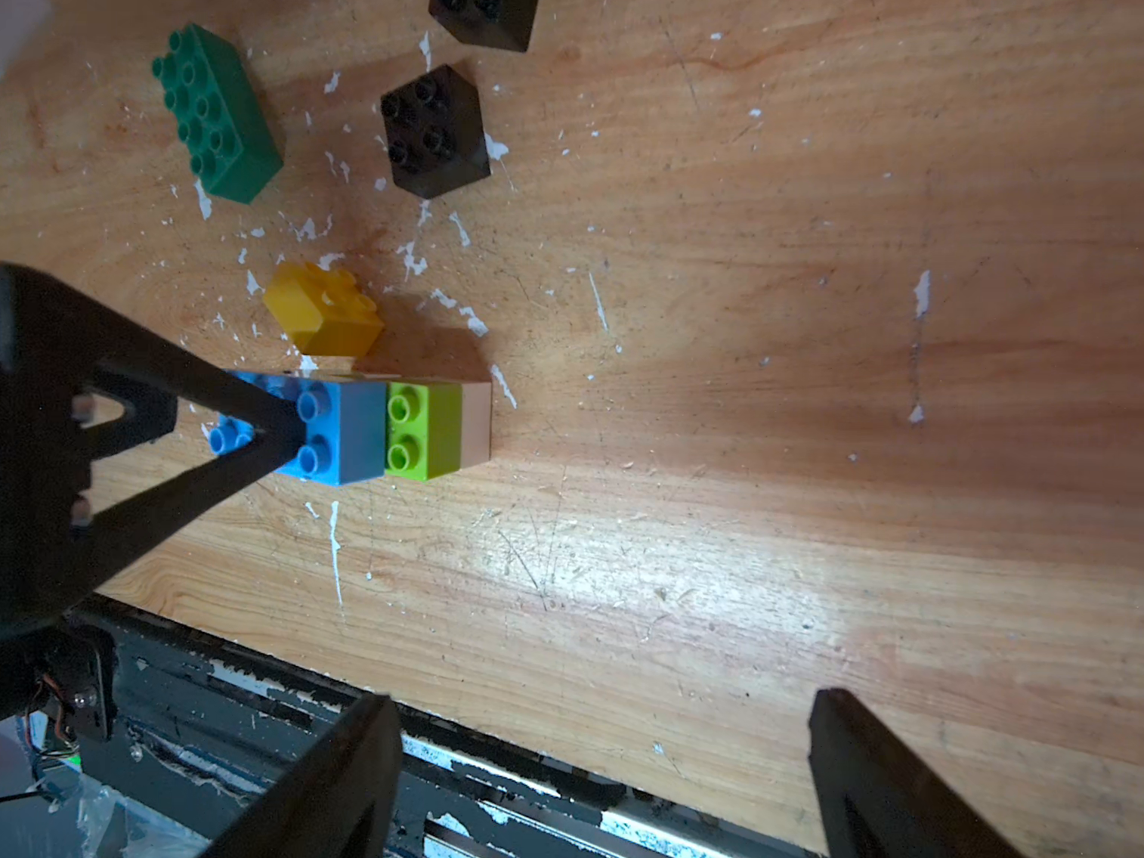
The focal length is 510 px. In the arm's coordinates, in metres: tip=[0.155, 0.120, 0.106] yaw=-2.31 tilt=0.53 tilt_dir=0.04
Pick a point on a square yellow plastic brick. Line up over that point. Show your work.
Square yellow plastic brick: pixel (324, 313)
Where the gripper would land: (708, 554)
Gap right in the picture ≈ -0.148 m
Gap up in the picture ≈ 0.082 m
Picture right, in the arm's axes = (cos(yaw), sin(yaw)) = (cos(-2.31), sin(-2.31)) = (-0.674, -0.739)
Picture up, in the arm's axes = (-sin(yaw), cos(yaw)) = (0.739, -0.674)
Move = gap right × picture right + gap up × picture up = -0.148 × (-0.674, -0.739) + 0.082 × (0.739, -0.674) = (0.160, 0.054) m
New position = tip + move = (0.155, 0.120) + (0.160, 0.054) = (0.315, 0.174) m
Distance to move = √(0.160² + 0.054²) = 0.169 m
Lined up to begin with (within 0.02 m)? 0.169 ≥ 0.02, so no
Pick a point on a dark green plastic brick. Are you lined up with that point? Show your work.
Dark green plastic brick: pixel (223, 130)
Where the gripper would land: (708, 554)
Gap right in the picture ≈ -0.213 m
Gap up in the picture ≈ 0.159 m
Picture right, in the arm's axes = (cos(yaw), sin(yaw)) = (cos(-2.31), sin(-2.31)) = (-0.674, -0.739)
Picture up, in the arm's axes = (-sin(yaw), cos(yaw)) = (0.739, -0.674)
Move = gap right × picture right + gap up × picture up = -0.213 × (-0.674, -0.739) + 0.159 × (0.739, -0.674) = (0.261, 0.050) m
New position = tip + move = (0.155, 0.120) + (0.261, 0.050) = (0.416, 0.170) m
Distance to move = √(0.261² + 0.050²) = 0.266 m
Lined up (within 0.02 m)? 0.266 ≥ 0.02, so no
